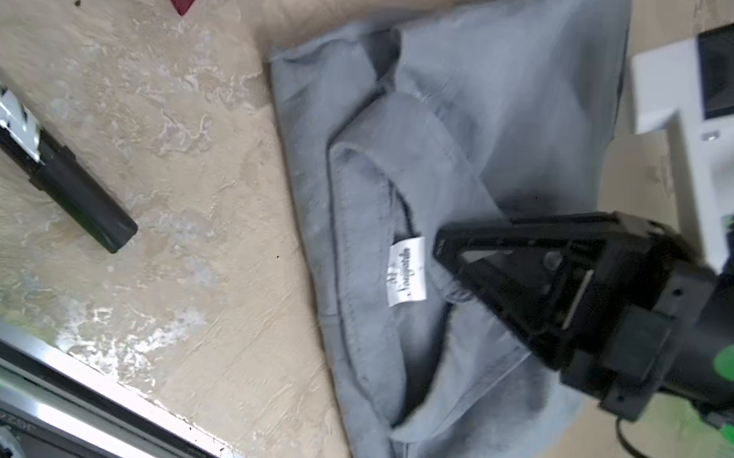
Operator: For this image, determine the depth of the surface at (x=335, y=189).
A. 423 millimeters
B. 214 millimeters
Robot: B
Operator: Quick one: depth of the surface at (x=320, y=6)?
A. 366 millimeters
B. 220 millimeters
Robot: B
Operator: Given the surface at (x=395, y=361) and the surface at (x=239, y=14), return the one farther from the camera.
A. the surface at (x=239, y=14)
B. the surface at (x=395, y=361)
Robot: B
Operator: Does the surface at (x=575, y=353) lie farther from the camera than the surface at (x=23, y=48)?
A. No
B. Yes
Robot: B
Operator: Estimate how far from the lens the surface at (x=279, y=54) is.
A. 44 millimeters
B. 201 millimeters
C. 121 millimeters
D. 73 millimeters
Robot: B
